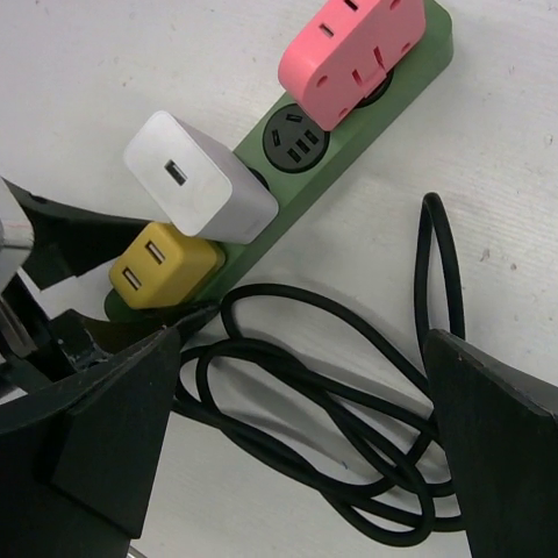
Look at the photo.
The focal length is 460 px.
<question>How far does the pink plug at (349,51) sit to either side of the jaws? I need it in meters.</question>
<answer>0.018 m right.</answer>
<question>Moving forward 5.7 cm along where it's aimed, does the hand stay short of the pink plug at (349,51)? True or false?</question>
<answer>True.</answer>
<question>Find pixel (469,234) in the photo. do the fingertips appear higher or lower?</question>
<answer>Lower.</answer>
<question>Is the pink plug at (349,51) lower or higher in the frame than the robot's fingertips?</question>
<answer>Higher.</answer>
